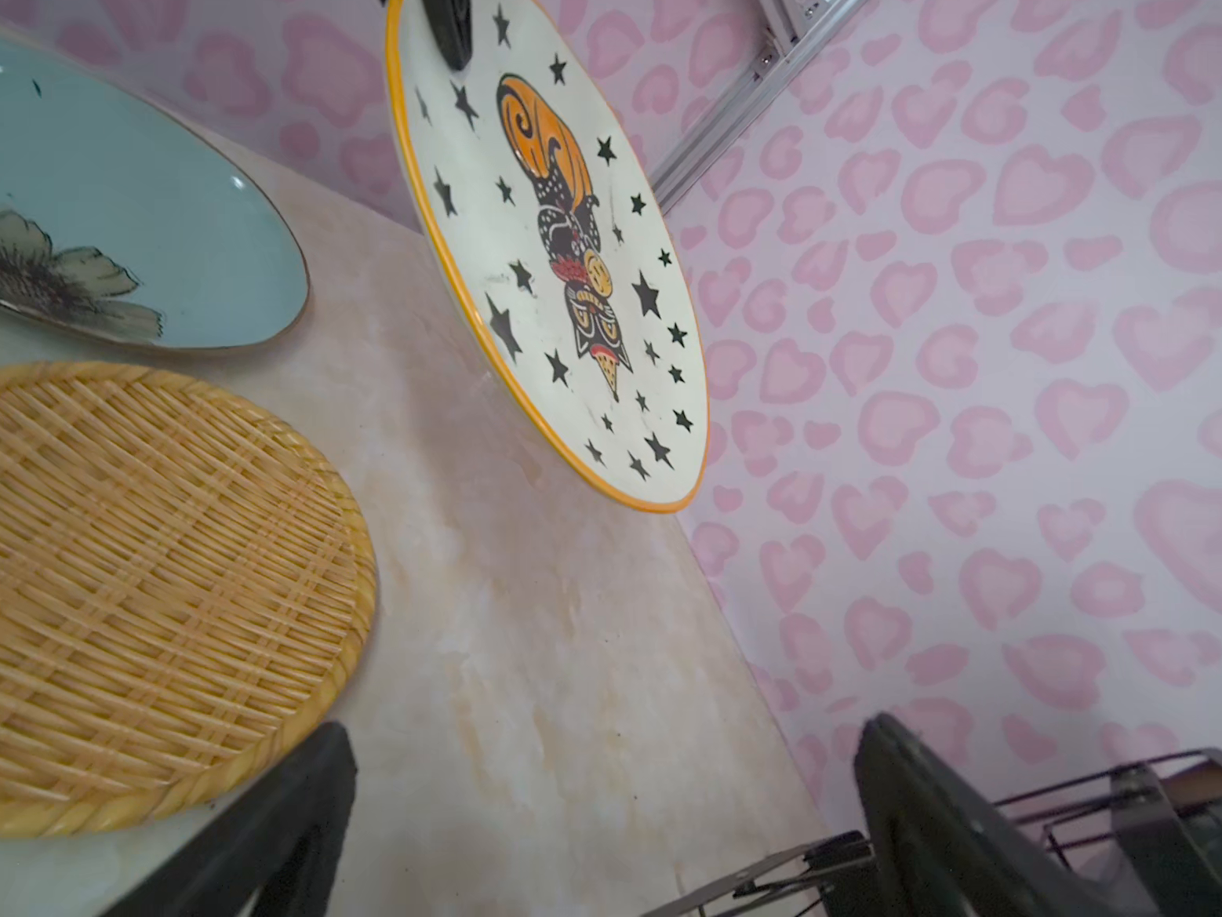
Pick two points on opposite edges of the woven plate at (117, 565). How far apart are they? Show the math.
Physical size ~ 17.3 cm
Edges: (114, 365), (114, 827)
Size in the image = 827 - 365 = 462 px
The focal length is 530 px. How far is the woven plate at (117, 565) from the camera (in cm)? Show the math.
Depth = focal length * physical size / size in the image = 530 * 17.3 / 462 = 19.8 cm
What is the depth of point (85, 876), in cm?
16.7
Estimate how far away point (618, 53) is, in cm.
56.5
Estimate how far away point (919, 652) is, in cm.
49.6
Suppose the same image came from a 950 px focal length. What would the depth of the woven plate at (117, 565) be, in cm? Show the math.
Depth = focal length * physical size / size in the image = 950 * 17.3 / 462 = 35.6 cm
